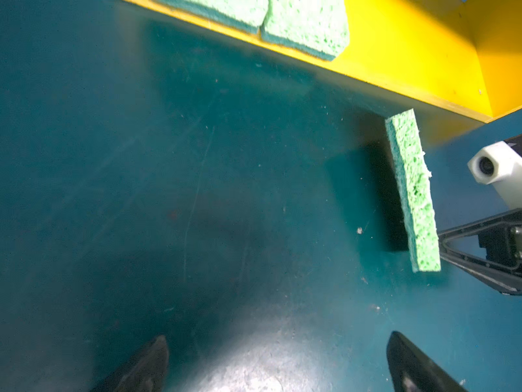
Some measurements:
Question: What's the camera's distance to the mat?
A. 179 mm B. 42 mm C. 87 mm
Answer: A

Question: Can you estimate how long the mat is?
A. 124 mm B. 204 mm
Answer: A

